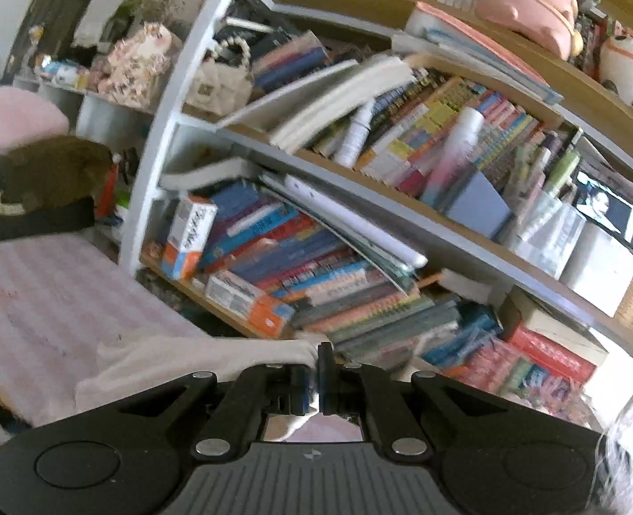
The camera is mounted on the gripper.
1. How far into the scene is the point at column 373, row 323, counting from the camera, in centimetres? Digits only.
53.1
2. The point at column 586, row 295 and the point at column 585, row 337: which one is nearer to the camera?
point at column 586, row 295
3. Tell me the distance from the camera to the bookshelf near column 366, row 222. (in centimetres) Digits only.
41.4
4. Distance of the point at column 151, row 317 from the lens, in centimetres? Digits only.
48.0
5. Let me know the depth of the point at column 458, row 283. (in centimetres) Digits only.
52.8
